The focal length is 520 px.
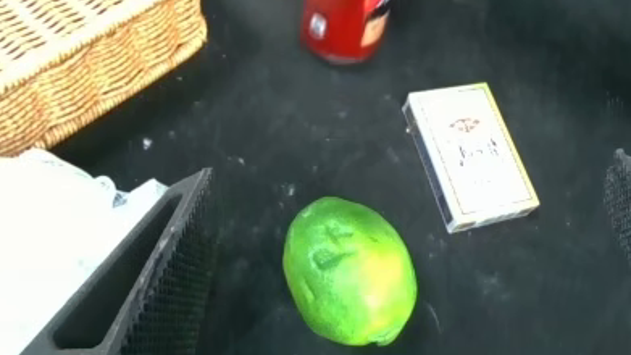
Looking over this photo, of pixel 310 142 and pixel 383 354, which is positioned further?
pixel 310 142

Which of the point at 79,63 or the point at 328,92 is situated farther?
the point at 328,92

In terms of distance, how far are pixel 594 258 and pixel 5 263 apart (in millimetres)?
329

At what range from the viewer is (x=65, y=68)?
0.930 feet

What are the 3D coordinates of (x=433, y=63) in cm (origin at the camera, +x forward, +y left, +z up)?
(38.7, -8.9, 8.5)

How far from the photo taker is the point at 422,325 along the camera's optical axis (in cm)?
29.9

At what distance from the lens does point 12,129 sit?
0.288 m

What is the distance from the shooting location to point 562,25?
42.5cm

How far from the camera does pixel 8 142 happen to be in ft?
0.959

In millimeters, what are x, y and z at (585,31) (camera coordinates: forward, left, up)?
(427, -230, 125)

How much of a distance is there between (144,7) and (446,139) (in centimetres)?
19.4

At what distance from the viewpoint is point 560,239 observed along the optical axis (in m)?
0.337

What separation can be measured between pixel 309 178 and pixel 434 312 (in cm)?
11.3

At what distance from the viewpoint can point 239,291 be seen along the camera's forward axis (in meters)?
0.296

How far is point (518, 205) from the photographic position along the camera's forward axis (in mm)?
326

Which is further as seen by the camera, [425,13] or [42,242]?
[425,13]

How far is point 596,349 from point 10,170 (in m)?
0.324

